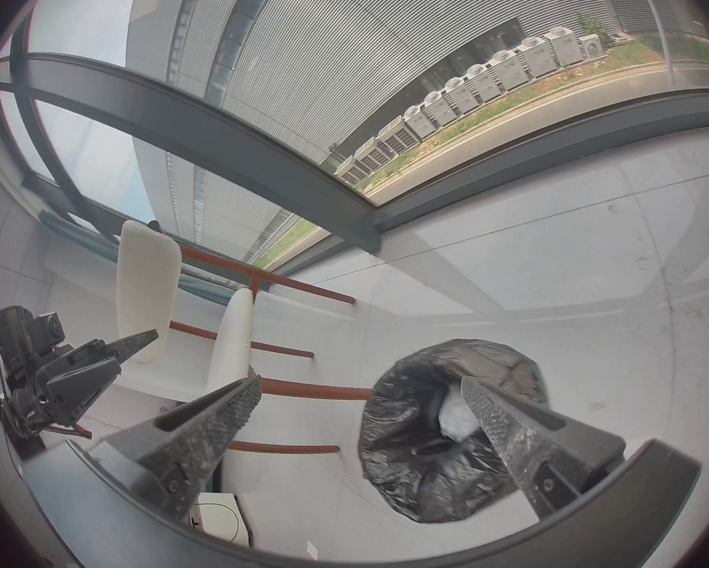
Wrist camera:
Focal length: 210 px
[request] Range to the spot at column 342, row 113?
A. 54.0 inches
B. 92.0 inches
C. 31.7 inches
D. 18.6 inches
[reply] D
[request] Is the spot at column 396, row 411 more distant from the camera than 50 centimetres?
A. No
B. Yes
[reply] A
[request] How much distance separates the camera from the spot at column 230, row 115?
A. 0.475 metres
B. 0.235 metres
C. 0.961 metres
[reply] A
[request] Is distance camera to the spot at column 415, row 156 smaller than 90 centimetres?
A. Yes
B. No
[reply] A
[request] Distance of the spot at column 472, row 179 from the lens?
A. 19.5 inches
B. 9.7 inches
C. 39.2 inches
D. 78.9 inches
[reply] A
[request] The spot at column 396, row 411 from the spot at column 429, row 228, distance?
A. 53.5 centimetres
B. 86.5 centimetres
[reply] A
